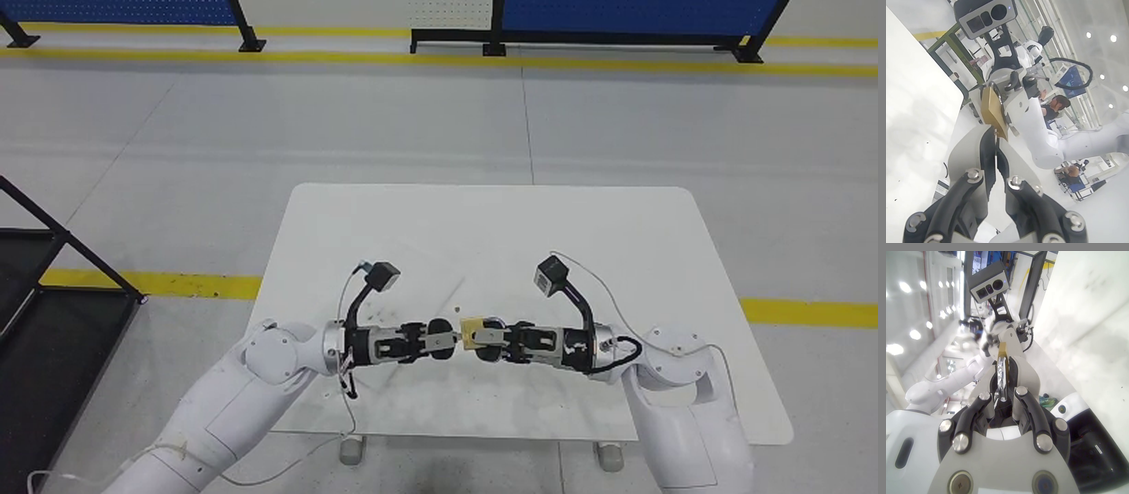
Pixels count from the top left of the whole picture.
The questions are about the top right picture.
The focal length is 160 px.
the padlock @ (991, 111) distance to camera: 0.128 m
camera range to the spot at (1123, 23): 3.721 m
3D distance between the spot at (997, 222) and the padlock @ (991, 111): 1.613 m
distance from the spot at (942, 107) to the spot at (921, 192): 0.277 m
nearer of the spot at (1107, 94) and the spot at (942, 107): the spot at (942, 107)
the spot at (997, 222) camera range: 1.417 m
